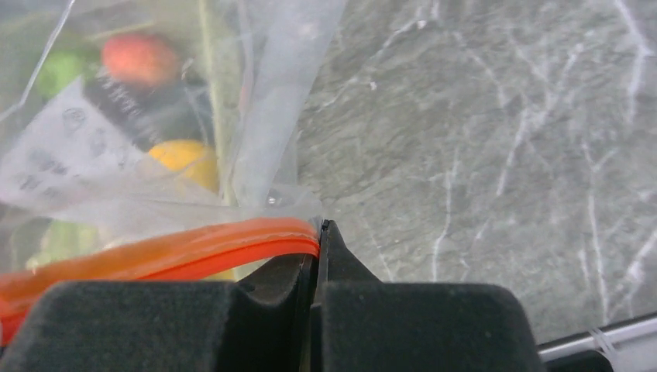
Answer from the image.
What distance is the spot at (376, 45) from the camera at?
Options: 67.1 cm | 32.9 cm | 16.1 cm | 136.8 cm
32.9 cm
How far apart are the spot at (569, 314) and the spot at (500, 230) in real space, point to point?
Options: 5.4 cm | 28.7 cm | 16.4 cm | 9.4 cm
9.4 cm
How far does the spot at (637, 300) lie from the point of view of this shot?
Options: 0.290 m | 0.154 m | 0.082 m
0.290 m
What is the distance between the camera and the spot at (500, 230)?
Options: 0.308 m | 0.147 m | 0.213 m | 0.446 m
0.308 m
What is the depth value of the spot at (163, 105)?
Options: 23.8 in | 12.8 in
12.8 in
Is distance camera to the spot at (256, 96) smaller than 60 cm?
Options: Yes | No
Yes
